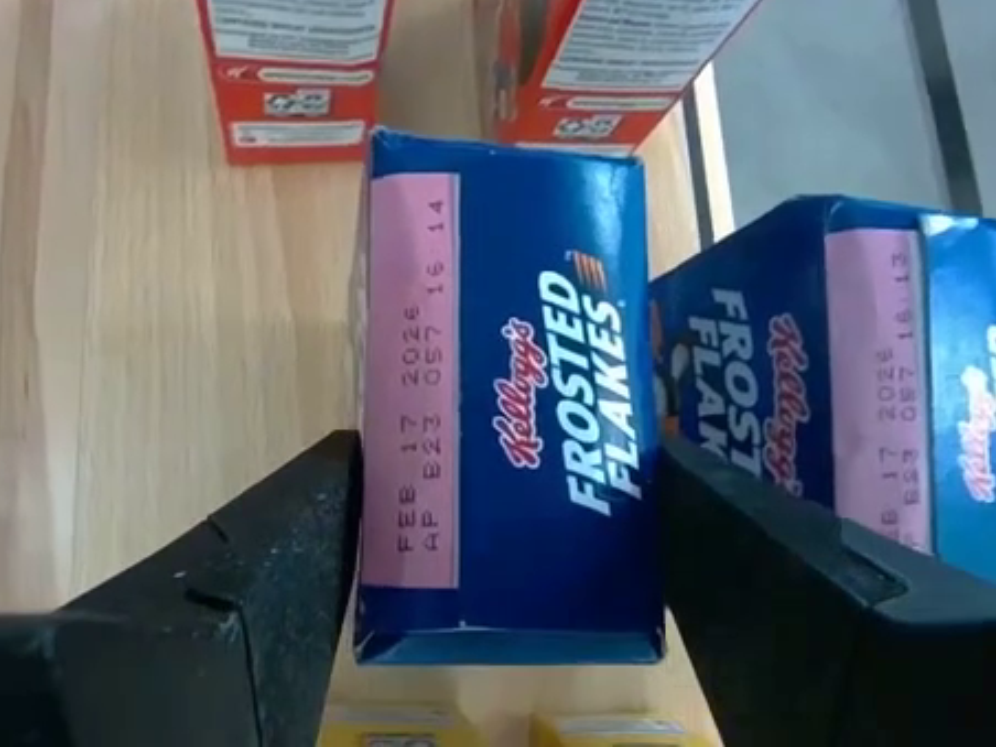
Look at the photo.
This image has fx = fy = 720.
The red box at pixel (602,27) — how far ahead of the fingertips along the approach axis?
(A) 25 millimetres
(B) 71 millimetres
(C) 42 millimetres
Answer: (B)
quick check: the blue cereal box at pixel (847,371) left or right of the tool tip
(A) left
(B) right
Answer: (B)
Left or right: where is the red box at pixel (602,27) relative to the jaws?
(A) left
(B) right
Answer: (B)
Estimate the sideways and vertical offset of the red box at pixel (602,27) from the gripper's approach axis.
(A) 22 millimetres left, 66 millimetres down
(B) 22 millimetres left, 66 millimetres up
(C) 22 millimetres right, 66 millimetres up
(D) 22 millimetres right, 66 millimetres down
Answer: (C)
